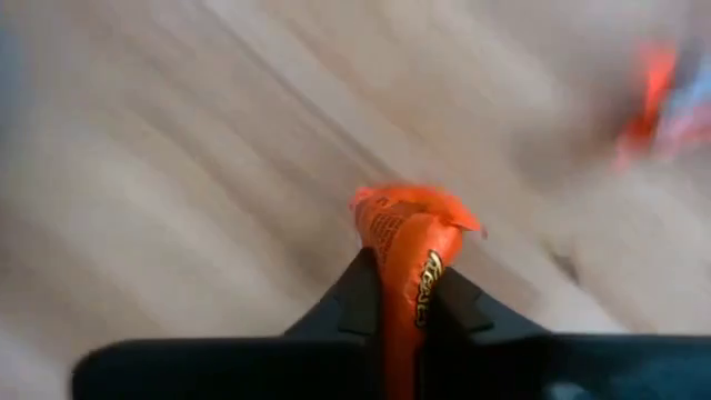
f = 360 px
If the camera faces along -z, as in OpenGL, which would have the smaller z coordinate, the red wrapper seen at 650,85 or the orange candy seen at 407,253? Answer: the red wrapper
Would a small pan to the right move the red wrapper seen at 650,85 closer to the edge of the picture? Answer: no
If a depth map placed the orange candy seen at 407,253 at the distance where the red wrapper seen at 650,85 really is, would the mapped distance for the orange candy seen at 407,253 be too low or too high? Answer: too high
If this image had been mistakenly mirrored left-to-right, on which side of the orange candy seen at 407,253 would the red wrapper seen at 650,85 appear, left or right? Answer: left
